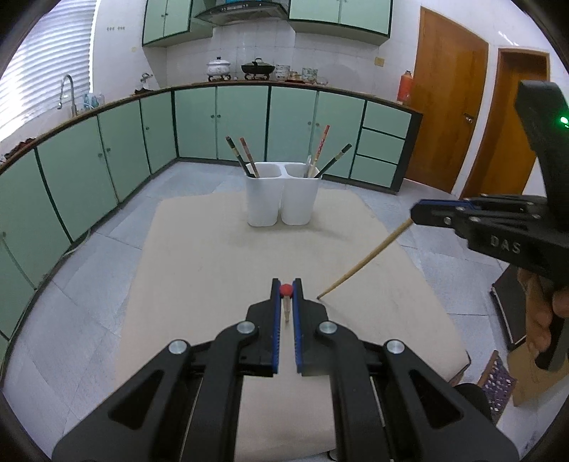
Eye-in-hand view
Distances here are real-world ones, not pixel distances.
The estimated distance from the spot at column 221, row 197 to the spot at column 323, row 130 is 1.301 meters.
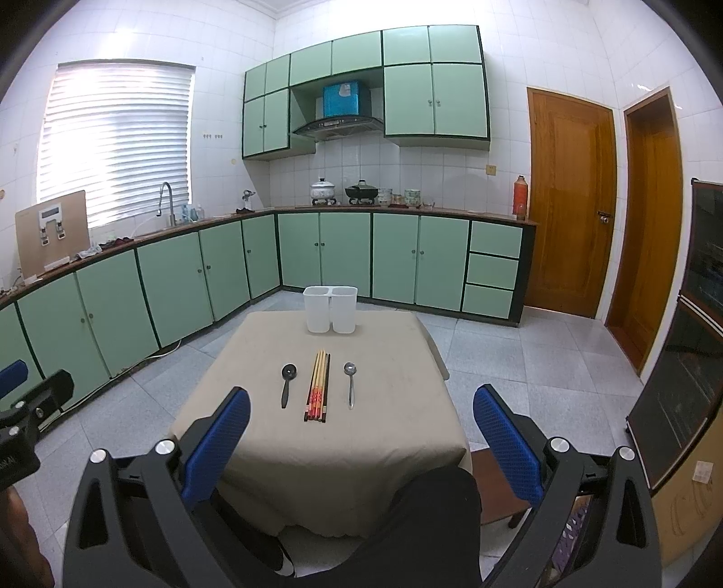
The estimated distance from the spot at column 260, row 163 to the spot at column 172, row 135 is 1.167 meters.
